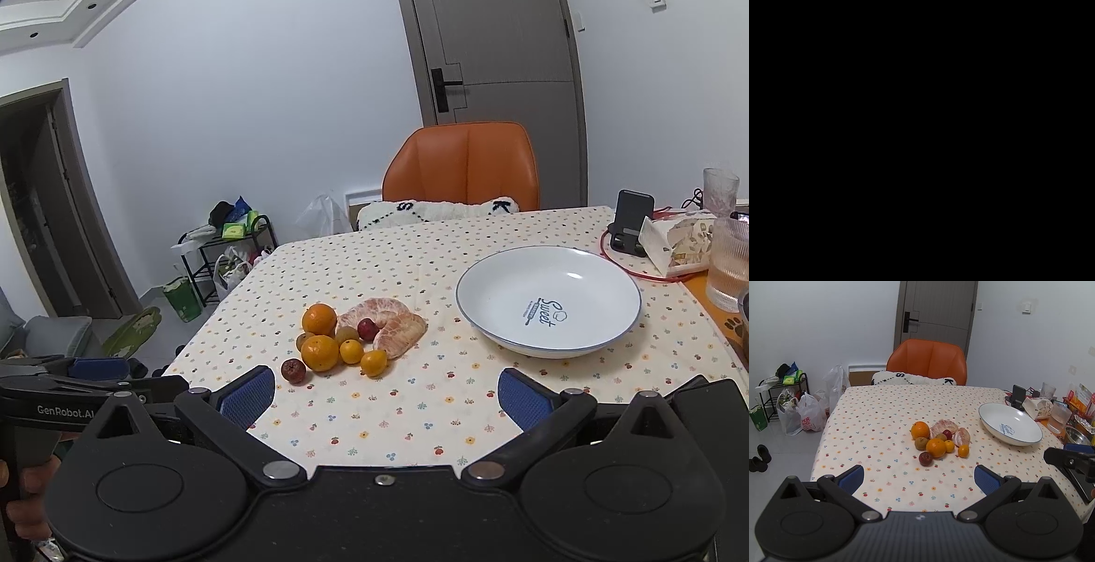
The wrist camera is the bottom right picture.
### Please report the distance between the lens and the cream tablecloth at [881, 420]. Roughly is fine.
43 cm

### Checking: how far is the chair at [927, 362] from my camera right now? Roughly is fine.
100 cm

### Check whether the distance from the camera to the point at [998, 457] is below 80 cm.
yes

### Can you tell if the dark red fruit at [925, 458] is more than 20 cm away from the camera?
yes

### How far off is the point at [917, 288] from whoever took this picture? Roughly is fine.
137 cm

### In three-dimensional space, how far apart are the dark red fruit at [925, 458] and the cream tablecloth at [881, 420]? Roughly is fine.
18 cm

